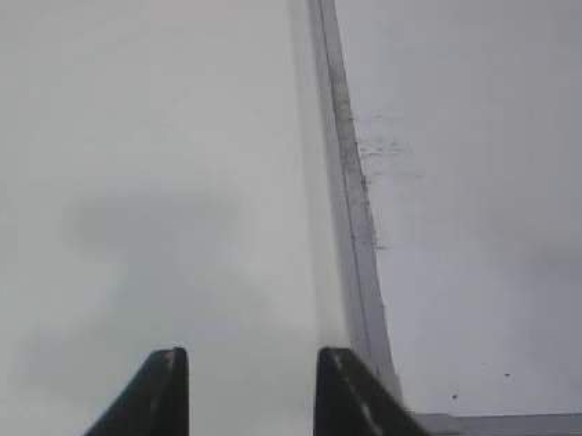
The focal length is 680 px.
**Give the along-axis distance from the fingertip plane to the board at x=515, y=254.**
9 inches

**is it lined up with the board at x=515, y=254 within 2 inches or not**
No

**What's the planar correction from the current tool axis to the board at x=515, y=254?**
Right by 5 inches, down by 3 inches

